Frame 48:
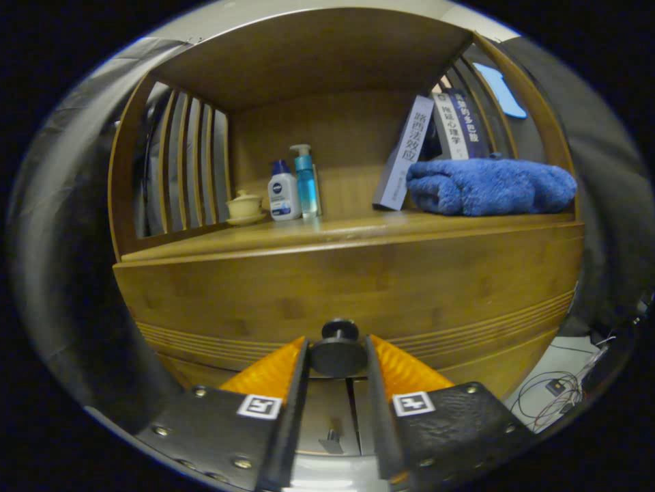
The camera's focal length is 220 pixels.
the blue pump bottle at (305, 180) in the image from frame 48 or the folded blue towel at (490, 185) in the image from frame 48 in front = The folded blue towel.
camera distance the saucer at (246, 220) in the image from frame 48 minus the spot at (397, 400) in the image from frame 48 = 36.7 cm.
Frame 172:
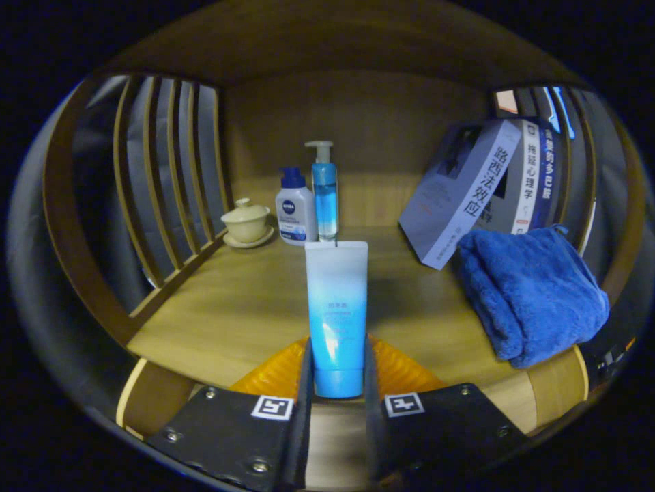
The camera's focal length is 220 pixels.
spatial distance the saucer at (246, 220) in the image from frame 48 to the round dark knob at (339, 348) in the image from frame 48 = 37.3 cm.
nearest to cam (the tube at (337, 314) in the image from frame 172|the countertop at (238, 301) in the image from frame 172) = The tube.
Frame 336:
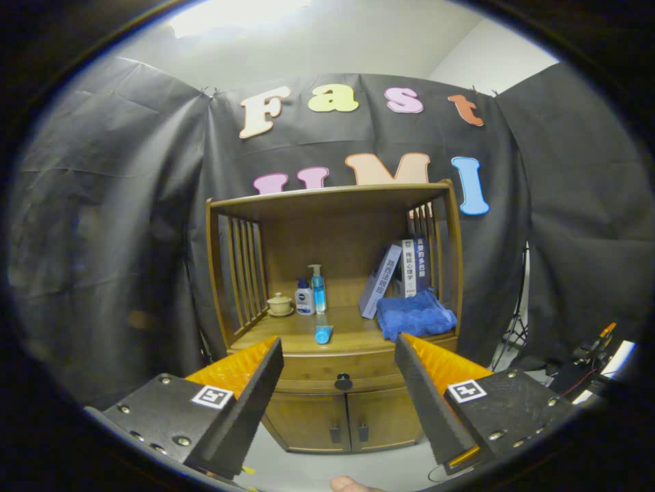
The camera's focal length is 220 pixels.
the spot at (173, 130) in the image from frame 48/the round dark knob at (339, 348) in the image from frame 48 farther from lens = The spot at (173, 130) in the image from frame 48.
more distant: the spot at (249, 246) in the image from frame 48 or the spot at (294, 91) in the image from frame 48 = The spot at (294, 91) in the image from frame 48.
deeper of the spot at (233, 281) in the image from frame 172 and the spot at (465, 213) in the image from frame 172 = The spot at (233, 281) in the image from frame 172.
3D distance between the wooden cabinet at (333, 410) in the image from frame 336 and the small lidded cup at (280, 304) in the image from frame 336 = 40.0 cm.
